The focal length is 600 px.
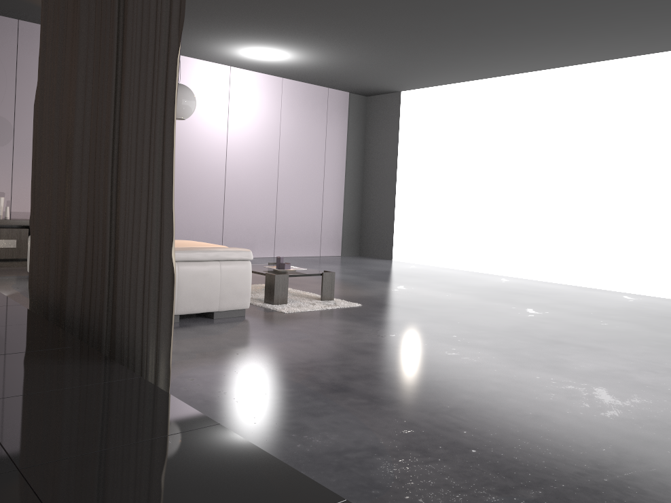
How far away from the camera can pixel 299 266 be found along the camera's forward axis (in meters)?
8.86

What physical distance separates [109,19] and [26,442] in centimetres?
200

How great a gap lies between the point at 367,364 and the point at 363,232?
784 cm

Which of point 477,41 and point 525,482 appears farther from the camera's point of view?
point 477,41

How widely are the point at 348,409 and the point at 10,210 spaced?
6335 mm

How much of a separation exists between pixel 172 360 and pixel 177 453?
201 cm

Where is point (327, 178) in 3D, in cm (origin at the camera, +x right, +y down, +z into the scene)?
(-14, -131, 1069)

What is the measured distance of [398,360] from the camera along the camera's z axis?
3669 mm

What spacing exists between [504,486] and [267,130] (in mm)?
8350

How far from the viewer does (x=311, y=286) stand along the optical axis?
22.1 feet

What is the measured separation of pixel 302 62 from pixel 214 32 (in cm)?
169

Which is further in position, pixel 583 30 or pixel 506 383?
pixel 583 30

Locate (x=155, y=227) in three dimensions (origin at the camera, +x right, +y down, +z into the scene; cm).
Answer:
(-69, -9, 230)

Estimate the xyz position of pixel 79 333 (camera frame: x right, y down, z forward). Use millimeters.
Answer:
(-1263, 404, 2989)

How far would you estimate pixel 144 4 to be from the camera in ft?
7.82

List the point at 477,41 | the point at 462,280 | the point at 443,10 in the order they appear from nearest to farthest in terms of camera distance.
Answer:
the point at 443,10 < the point at 477,41 < the point at 462,280

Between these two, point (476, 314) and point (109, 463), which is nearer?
point (109, 463)

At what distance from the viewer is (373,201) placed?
11095 millimetres

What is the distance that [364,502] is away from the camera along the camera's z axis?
1.90 metres

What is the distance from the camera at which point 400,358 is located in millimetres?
3722

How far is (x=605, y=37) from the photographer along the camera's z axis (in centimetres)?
678

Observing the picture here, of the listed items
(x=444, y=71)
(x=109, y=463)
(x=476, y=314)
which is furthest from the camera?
(x=444, y=71)

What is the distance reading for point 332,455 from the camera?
2.23 metres
